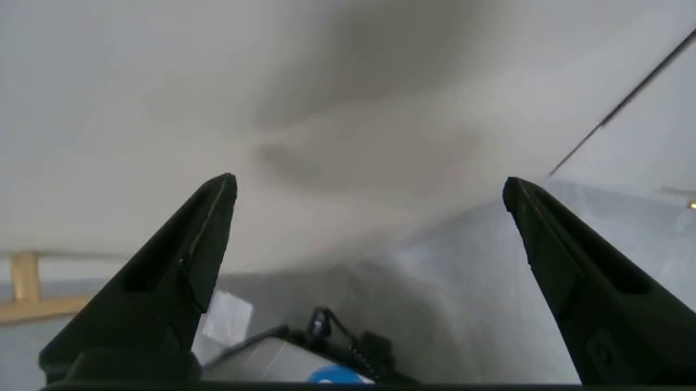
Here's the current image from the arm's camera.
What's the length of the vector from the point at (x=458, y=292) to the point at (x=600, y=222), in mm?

250 millimetres.

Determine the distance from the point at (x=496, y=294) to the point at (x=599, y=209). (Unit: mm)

211 millimetres.

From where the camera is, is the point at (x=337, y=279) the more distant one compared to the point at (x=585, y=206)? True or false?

True.

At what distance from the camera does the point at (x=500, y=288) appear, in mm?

609 millimetres.

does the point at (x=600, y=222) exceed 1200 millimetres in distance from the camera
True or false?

False.

